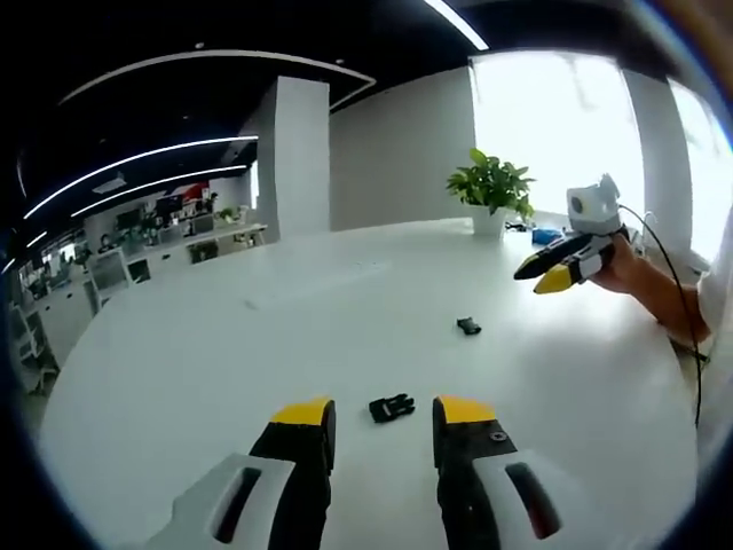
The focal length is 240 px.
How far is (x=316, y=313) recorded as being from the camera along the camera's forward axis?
1.056 feet

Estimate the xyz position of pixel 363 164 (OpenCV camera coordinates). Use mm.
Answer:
(-159, -1542, 2733)

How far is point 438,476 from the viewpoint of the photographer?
110 mm

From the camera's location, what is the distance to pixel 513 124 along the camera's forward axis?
5.314 ft

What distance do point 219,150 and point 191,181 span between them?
123.9 cm

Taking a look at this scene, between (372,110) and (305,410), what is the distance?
3.170m

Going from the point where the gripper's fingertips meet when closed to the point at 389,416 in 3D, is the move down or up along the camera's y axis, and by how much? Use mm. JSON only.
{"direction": "down", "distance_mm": 40}

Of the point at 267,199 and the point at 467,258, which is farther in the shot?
the point at 267,199

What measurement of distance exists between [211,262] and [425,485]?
835 millimetres

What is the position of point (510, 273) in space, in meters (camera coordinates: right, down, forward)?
(0.278, -0.033, 0.453)

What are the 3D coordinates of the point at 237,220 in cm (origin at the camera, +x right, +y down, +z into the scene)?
(-250.5, -124.0, 376.5)

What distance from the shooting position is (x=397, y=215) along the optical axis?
2656 mm

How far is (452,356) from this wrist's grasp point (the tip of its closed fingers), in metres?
0.124

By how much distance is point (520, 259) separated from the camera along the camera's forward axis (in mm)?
552

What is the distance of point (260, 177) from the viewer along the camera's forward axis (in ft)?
7.666

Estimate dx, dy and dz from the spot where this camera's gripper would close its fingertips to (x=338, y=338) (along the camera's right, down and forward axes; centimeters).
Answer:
(-3.9, 0.4, 13.8)

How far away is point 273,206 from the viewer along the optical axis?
2.289 m

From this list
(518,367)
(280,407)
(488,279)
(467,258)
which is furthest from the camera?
(467,258)

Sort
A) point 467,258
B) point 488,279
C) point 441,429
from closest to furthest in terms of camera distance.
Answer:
point 441,429, point 488,279, point 467,258

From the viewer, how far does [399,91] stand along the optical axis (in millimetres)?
2058

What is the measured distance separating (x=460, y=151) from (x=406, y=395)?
7.923ft

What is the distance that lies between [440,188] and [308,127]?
1.520m

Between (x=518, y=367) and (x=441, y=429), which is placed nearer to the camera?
(x=441, y=429)

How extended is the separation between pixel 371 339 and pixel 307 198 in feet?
8.097

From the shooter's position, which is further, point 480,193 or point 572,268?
point 480,193

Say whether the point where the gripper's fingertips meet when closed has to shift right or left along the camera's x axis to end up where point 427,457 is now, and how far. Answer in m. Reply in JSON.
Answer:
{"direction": "right", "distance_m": 0.035}

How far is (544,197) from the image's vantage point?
1697 mm
